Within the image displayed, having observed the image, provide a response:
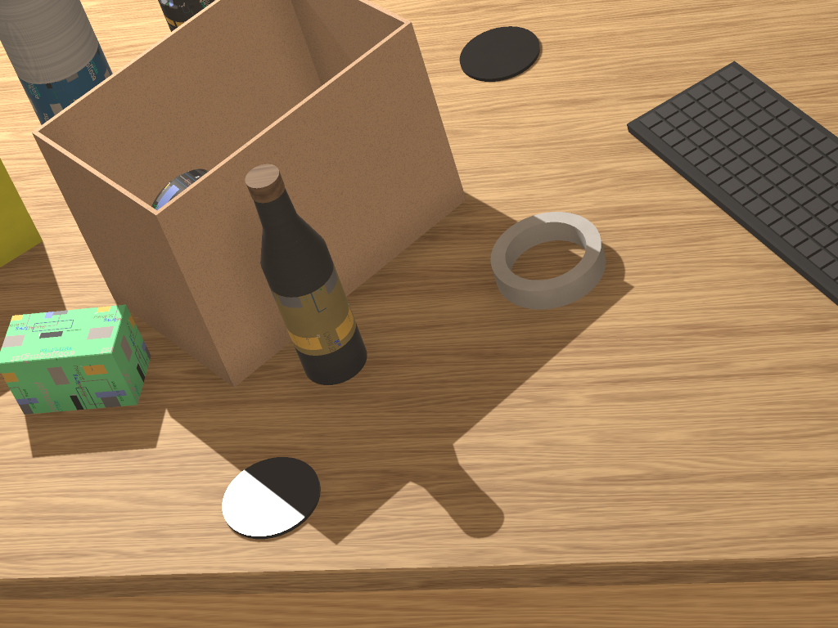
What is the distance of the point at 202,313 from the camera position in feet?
5.969

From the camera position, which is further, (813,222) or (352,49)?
(352,49)

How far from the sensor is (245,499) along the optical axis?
1.779m

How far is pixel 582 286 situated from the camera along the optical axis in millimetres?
1850

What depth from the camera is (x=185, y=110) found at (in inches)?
77.46

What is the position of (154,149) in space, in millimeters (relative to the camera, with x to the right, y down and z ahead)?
(-254, -158, 1962)

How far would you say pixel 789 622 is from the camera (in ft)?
8.337

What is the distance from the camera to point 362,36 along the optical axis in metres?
1.925

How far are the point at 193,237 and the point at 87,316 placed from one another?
0.178 m

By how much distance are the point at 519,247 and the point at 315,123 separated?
0.235 metres

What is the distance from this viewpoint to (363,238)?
75.48 inches

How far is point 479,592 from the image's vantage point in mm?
2692

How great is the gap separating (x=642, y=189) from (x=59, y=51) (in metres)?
0.586

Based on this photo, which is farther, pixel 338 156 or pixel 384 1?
pixel 384 1

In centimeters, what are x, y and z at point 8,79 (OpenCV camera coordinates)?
(-46.7, -26.7, 232.7)

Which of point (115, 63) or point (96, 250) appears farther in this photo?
point (115, 63)

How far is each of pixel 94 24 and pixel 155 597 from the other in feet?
2.821
